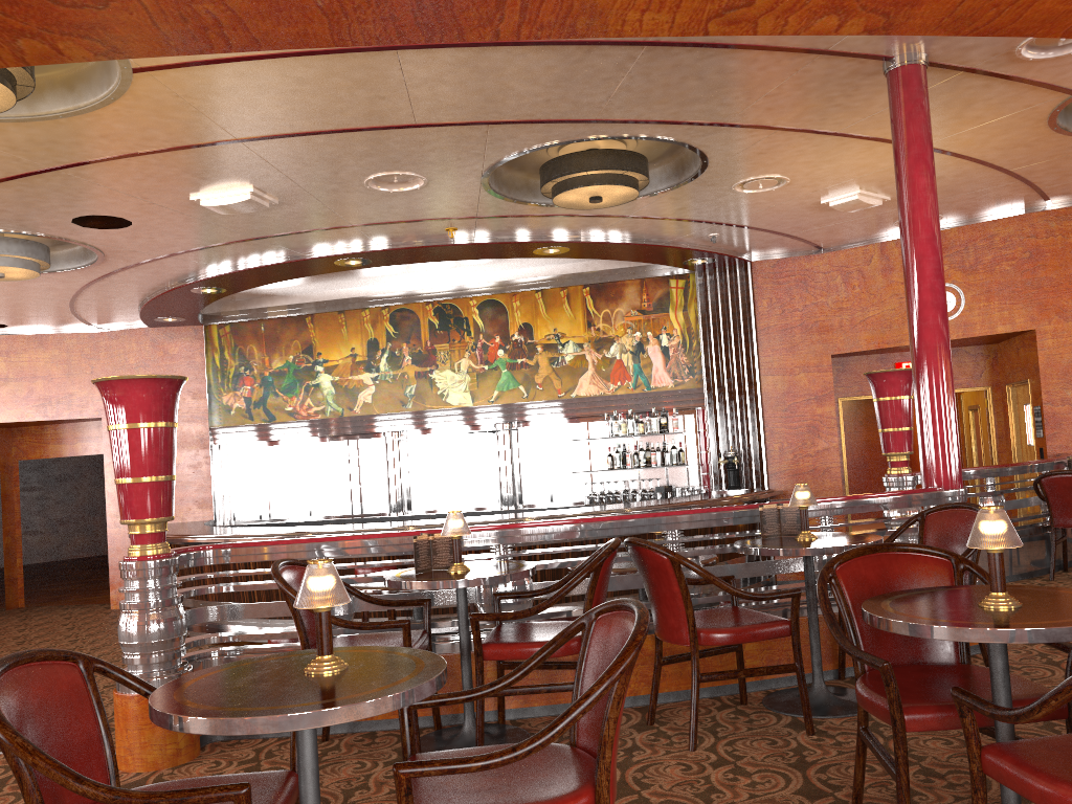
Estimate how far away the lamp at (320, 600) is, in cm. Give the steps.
Edges: (322, 558), (322, 677)
True size ≈ 27.4 cm
Apparent size = 677 - 558 = 119 px
Focal length ≈ 930 px
Depth = focal length * true size / apparent size = 930 * 27.4 / 119 = 214.1 cm
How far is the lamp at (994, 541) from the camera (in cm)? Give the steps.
Edges: (986, 499), (1009, 612)
True size ≈ 29.3 cm
Apparent size = sqrt((1009 - 986)^2 + (612 - 499)^2) = 115 px
Depth = focal length * true size / apparent size = 930 * 29.3 / 115 = 236.9 cm
